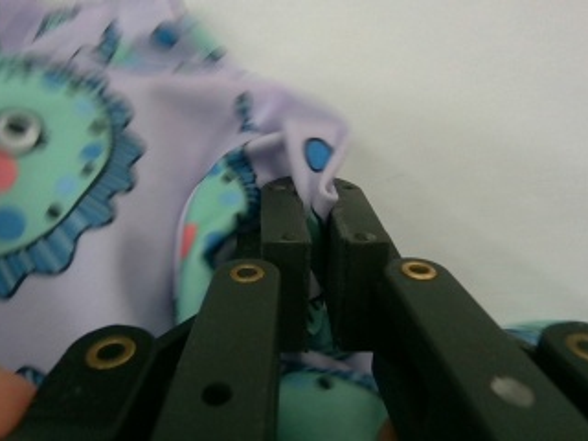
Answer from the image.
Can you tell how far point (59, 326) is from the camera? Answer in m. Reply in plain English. I'd say 0.100 m.
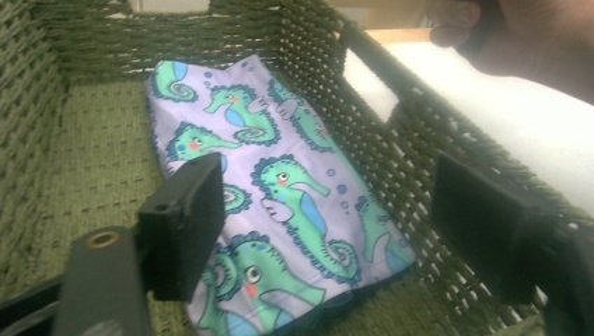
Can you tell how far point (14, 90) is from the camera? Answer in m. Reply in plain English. I'd say 0.217 m.
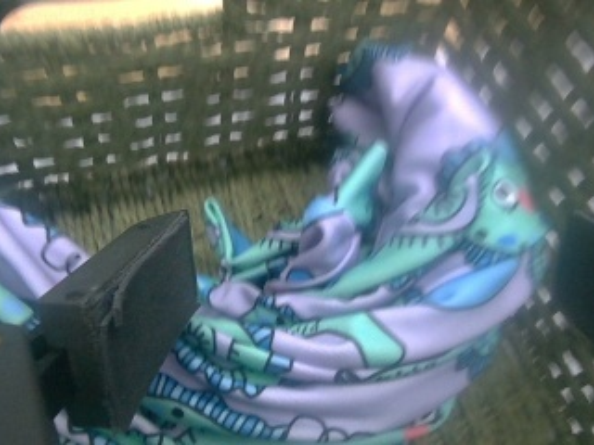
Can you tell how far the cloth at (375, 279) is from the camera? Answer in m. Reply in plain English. I'd say 0.102 m.
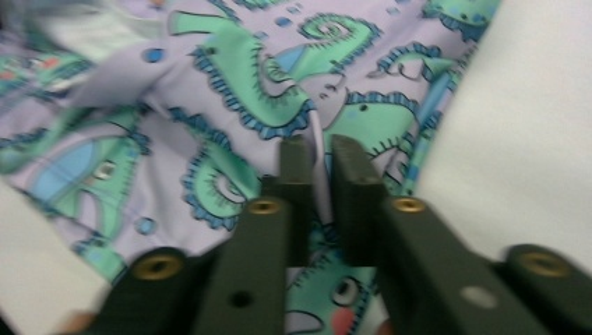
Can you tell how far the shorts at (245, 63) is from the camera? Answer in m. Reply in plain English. I'd say 0.132 m.
